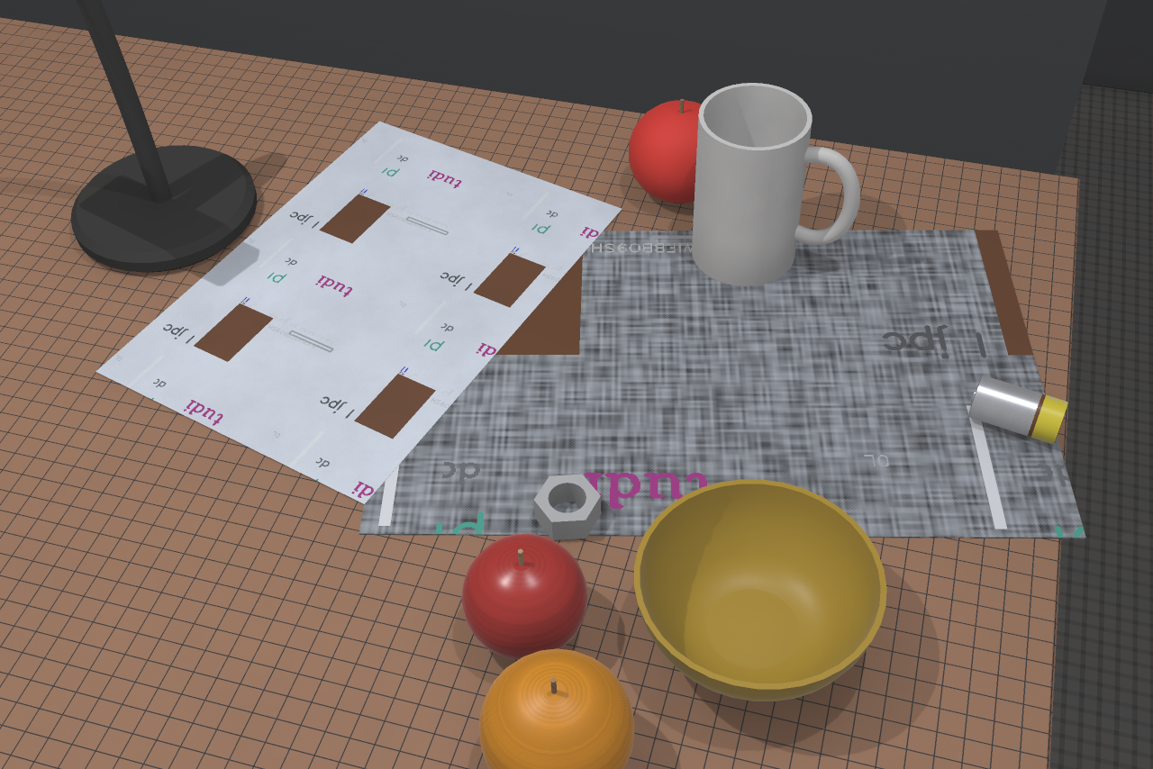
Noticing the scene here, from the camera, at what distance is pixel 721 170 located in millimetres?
806

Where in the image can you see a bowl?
(759, 589)

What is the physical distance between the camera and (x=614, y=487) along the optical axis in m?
0.76

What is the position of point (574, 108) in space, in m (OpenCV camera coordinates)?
(-0.002, -0.209, 1.005)

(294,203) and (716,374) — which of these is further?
(294,203)

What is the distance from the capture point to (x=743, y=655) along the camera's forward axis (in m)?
0.68

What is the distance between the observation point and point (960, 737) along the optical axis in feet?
2.12

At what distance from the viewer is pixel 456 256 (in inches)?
35.16

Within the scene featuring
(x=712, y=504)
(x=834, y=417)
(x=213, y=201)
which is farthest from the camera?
(x=213, y=201)

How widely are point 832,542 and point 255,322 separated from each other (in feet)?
1.30

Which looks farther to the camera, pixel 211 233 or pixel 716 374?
pixel 211 233

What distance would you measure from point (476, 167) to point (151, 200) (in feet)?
0.74

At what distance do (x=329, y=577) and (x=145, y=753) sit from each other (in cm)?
12.9

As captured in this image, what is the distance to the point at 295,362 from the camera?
83.0cm

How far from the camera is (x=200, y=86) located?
103.7 cm

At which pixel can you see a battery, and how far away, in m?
(1018,409), 0.759 m

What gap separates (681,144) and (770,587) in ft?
1.05

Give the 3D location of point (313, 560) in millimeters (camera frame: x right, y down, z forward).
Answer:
(-144, 97, 729)

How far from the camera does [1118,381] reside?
204.5 cm
